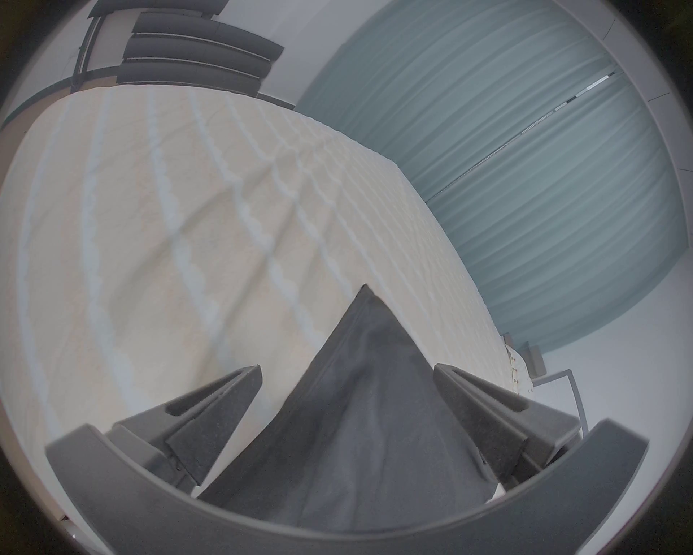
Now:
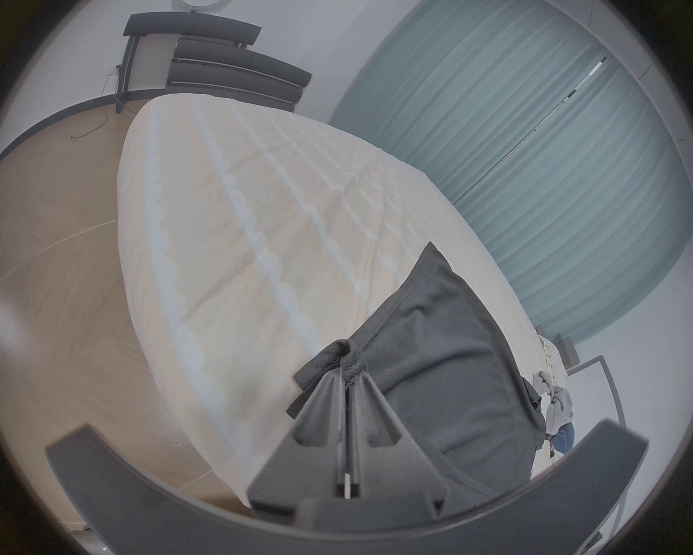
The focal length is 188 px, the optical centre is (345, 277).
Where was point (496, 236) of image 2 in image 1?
[473, 236]
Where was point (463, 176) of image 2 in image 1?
[442, 170]
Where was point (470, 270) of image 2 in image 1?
[432, 302]
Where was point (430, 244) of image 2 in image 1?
[366, 288]
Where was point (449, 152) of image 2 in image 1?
[428, 142]
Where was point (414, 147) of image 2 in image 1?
[391, 133]
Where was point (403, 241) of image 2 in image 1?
[303, 301]
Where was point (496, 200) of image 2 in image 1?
[476, 199]
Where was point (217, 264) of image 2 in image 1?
out of view
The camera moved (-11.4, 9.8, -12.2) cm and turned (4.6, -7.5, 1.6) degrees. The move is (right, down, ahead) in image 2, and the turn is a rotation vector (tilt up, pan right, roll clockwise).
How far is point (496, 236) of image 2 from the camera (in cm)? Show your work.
Same point in image 1: (473, 236)
Lens distortion: too large to triangulate
Depth by eye ≈ 120.7 cm
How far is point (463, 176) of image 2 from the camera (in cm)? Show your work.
Same point in image 1: (442, 170)
Lens distortion: too large to triangulate
Depth by eye ≈ 120.9 cm
